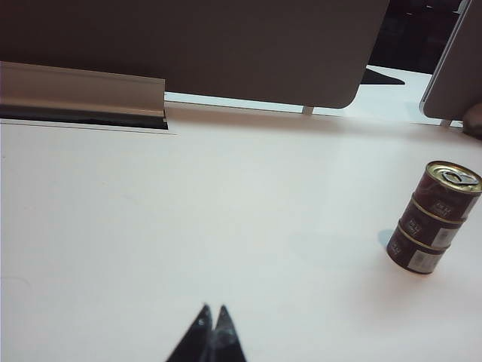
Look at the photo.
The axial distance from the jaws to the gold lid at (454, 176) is 9.0 inches.
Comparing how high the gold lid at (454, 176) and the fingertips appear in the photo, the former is higher.
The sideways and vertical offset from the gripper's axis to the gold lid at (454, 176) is 8.1 inches to the right and 3.0 inches down.
